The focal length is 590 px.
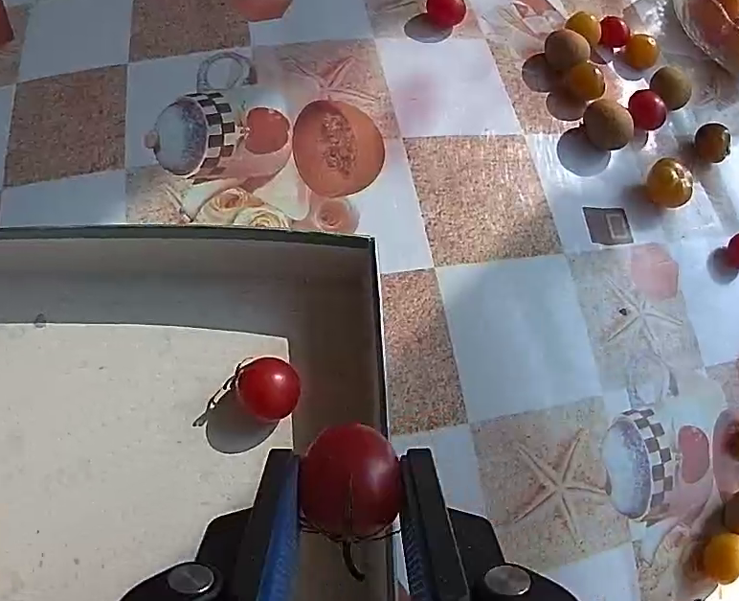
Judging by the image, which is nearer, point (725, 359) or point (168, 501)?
point (168, 501)

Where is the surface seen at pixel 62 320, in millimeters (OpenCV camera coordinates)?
(-123, 8, 214)

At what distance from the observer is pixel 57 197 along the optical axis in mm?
235

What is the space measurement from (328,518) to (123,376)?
0.442ft

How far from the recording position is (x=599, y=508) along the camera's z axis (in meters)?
0.224

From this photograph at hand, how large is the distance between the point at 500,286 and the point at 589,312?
44mm

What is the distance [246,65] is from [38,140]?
0.108 m

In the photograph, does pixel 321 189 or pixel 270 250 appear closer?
pixel 270 250

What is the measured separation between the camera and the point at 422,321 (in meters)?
0.240

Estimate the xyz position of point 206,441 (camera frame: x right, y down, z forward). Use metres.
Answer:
(-0.060, 0.052, 0.208)

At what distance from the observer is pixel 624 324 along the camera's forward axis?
254 millimetres

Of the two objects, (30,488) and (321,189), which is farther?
(321,189)

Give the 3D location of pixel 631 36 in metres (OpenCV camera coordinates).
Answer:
(0.158, -0.159, 0.307)

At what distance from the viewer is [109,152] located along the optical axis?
246 mm

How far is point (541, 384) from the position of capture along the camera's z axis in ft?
0.781

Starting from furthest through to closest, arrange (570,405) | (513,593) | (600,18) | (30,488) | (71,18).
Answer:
(600,18), (71,18), (570,405), (30,488), (513,593)

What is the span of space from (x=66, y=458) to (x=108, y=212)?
0.106 m

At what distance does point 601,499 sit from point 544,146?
170mm

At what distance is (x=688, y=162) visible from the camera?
0.296 metres

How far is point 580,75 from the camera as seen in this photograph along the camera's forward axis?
28.4cm

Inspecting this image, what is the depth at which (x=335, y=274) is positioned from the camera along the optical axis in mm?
230

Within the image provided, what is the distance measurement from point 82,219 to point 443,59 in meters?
0.195

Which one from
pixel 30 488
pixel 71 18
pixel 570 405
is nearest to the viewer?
pixel 30 488
